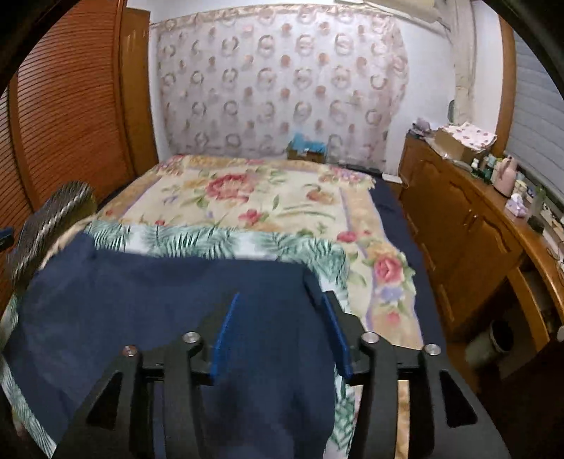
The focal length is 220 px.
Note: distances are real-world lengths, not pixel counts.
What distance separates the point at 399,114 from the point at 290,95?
3.151ft

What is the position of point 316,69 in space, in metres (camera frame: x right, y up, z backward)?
(0.281, 1.405, -1.400)

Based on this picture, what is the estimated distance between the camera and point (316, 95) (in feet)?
5.078

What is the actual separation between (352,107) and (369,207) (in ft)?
3.826

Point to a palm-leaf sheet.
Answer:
(212, 240)

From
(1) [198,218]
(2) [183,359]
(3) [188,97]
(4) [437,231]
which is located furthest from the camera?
(3) [188,97]

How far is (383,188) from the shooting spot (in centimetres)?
111.6

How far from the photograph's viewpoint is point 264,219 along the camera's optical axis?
818 millimetres

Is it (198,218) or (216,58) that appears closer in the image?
(198,218)

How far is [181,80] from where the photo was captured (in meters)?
1.500

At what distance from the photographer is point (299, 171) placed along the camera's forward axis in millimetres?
1186

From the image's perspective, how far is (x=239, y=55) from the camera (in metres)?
1.360

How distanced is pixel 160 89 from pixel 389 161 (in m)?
2.314

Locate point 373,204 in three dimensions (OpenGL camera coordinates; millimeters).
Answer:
(419, 174, -953)

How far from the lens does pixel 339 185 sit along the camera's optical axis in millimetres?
1081

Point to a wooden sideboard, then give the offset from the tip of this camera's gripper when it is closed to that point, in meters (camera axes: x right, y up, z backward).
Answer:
[469,226], offset (0.976, 0.119, -0.726)

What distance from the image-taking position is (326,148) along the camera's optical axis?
1813 mm

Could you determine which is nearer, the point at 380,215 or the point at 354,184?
the point at 380,215

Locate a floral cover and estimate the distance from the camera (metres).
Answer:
[268,198], 0.937 metres

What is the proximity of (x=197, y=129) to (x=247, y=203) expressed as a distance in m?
1.463
